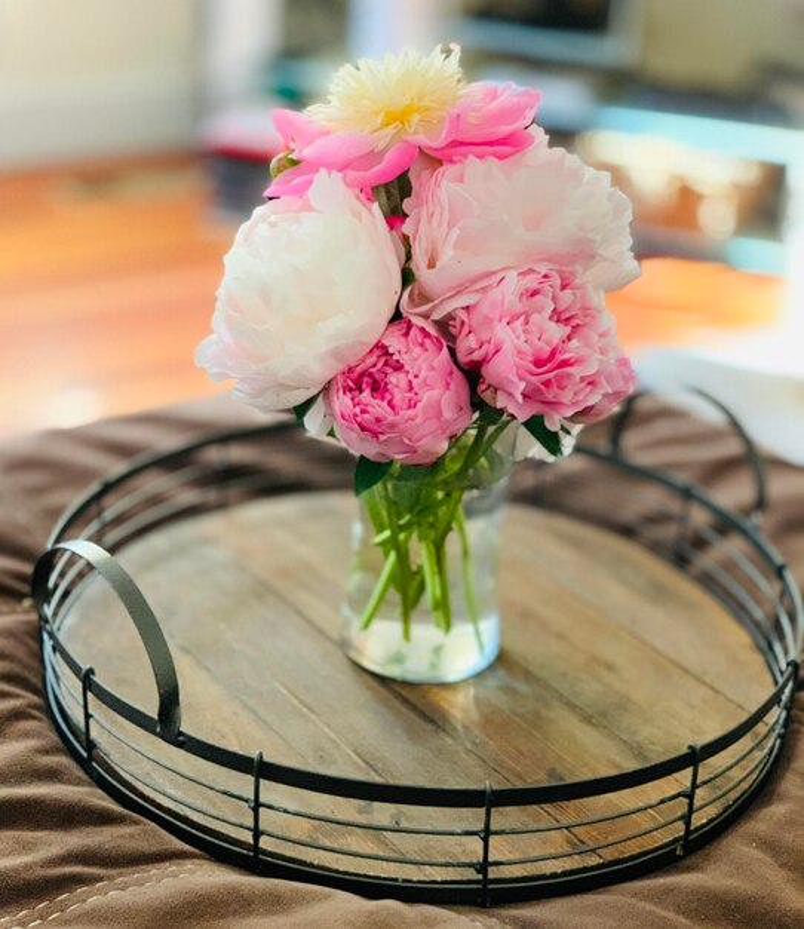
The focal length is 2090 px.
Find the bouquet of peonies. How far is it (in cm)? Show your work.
Position in the image: (424, 300)
Endpoints: (407, 634), (429, 55)
Apparent size = √((429 - 407)² + (634 - 55)²) = 579 px
True size ≈ 33.6 cm
Depth = focal length · true size / apparent size = 2090 · 33.6 / 579 = 121.3 cm
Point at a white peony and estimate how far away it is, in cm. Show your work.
Position in the image: (303, 294)
Endpoints: (241, 398), (359, 196)
Apparent size = √((359 - 241)² + (398 - 196)²) = 234 px
True size ≈ 13.5 cm
Depth = focal length · true size / apparent size = 2090 · 13.5 / 234 = 120.6 cm
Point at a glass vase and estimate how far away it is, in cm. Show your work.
Position in the image: (429, 572)
Endpoints: (399, 678), (462, 450)
Apparent size = √((462 - 399)² + (678 - 450)²) = 237 px
True size ≈ 15.6 cm
Depth = focal length · true size / apparent size = 2090 · 15.6 / 237 = 137.6 cm
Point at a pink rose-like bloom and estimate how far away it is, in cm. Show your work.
Position in the image: (384, 159)
Endpoints: (272, 183), (533, 115)
Apparent size = √((533 - 272)² + (183 - 115)²) = 270 px
True size ≈ 15.8 cm
Depth = focal length · true size / apparent size = 2090 · 15.8 / 270 = 122.3 cm
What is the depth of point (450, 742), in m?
1.327
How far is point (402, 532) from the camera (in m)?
1.338
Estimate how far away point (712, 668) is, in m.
1.438
